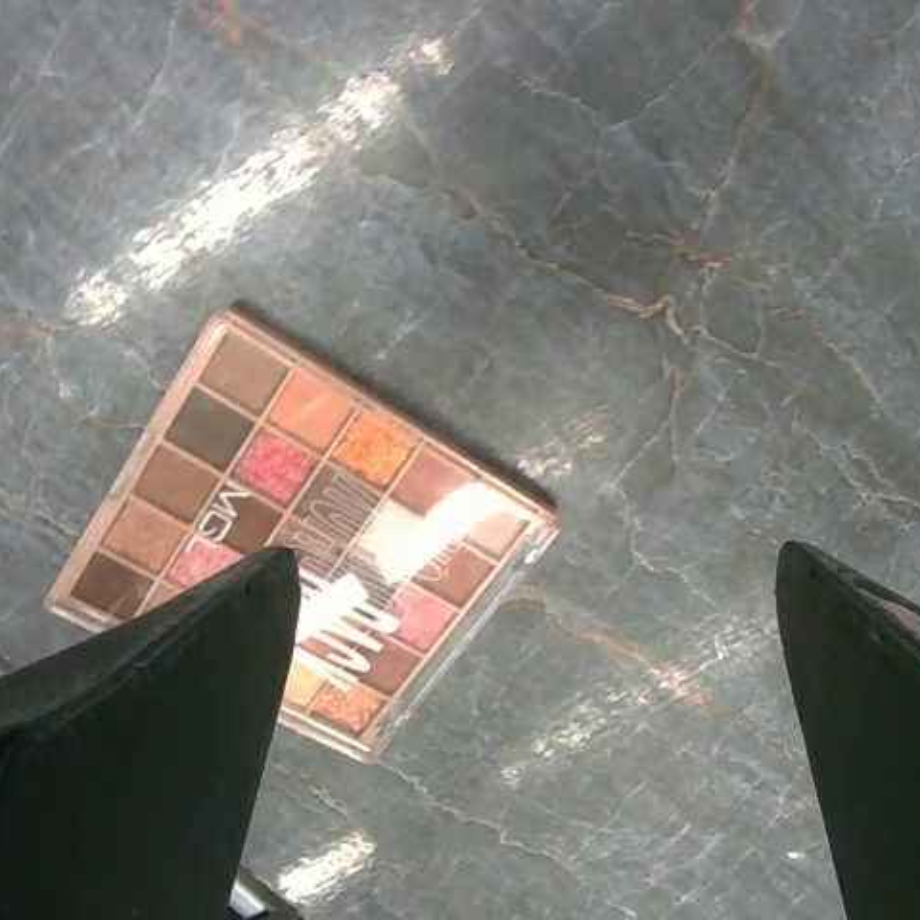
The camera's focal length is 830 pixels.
the eyeshadow palette lateral displacement (cm; positive means right) ... -6
